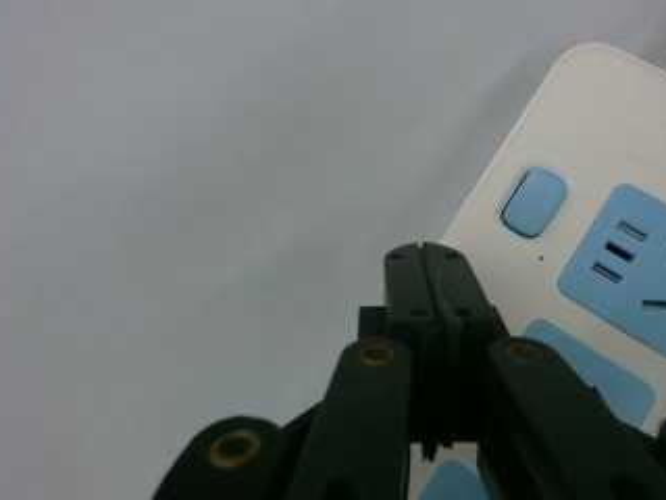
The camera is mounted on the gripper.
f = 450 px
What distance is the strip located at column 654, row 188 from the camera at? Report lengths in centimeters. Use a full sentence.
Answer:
The z-distance from the camera to the strip located at column 654, row 188 is 12 centimeters.
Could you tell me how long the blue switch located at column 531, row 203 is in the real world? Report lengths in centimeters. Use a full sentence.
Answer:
Measured along its longest side, the blue switch located at column 531, row 203 is about 2 centimeters.
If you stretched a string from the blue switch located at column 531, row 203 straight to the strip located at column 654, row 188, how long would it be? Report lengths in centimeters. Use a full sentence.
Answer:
The blue switch located at column 531, row 203 and the strip located at column 654, row 188 sit about 3 centimeters from each other.
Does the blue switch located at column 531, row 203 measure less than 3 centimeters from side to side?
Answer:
Yes
